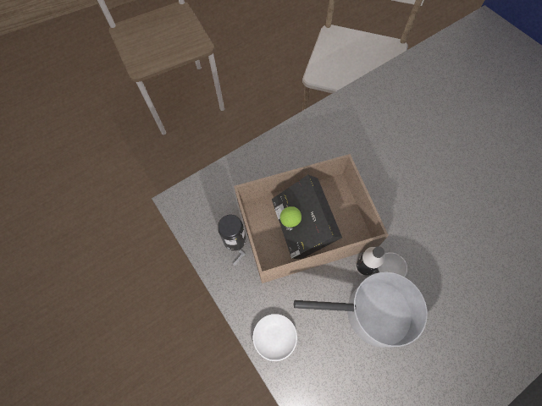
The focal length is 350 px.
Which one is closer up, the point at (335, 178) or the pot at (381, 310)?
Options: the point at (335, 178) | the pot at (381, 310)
the pot at (381, 310)
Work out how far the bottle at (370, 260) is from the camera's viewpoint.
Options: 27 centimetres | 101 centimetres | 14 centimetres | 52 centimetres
101 centimetres
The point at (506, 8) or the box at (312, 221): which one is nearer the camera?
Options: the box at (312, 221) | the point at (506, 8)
the box at (312, 221)
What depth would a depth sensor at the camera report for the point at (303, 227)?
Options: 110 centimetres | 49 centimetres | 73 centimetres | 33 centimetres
110 centimetres
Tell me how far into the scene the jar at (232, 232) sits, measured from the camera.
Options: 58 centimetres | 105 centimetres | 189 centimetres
105 centimetres
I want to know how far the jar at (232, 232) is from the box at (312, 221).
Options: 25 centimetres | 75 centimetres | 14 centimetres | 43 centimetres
25 centimetres
